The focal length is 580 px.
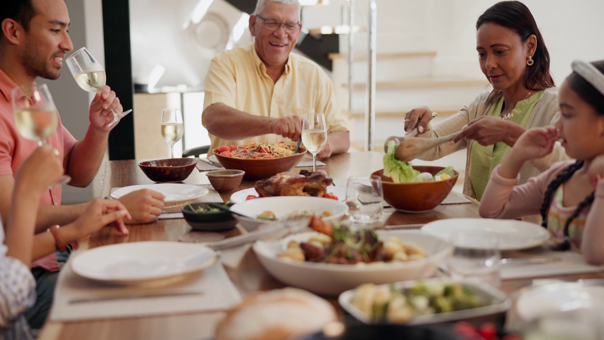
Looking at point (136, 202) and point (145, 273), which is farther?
point (136, 202)

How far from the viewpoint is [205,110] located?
2.97 metres

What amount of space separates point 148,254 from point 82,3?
152 inches

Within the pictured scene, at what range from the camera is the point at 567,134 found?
4.35 ft

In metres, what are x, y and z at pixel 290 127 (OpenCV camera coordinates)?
(-0.05, -0.17, 2.32)

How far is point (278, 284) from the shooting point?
3.45ft

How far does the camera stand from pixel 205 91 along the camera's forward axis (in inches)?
119

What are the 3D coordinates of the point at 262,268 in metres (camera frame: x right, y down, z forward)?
(-0.08, 0.20, 1.16)

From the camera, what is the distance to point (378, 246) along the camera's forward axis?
106 centimetres

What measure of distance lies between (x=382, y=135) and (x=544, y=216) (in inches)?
128

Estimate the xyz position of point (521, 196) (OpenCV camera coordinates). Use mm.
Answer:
(589, 70, 1550)

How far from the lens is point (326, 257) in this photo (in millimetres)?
1013

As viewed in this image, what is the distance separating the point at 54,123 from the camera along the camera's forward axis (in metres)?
1.29

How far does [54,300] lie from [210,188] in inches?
42.0

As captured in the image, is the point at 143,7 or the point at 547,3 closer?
the point at 547,3

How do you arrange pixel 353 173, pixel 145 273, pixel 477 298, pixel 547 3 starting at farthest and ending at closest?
1. pixel 547 3
2. pixel 353 173
3. pixel 145 273
4. pixel 477 298

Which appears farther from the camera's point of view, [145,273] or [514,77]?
[514,77]

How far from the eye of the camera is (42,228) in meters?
1.58

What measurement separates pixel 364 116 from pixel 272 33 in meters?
2.09

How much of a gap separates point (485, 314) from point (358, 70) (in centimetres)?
469

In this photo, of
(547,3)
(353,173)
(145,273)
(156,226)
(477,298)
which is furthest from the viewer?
(547,3)

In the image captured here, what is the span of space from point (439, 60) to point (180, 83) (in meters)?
2.75

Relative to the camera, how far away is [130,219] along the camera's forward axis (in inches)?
56.5
